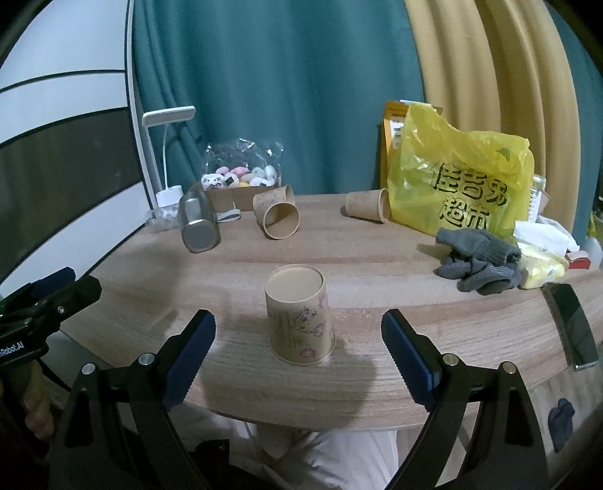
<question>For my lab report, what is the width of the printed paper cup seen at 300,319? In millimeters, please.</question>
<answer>56 millimeters.</answer>
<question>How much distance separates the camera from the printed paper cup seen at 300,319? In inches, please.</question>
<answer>7.4 inches.</answer>
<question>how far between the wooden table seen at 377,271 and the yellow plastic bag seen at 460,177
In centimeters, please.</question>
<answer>25.4 centimeters.</answer>
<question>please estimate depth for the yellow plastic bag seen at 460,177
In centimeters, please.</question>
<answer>34.8 centimeters.</answer>
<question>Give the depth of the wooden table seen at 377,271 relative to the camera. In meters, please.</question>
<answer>0.330 meters.</answer>
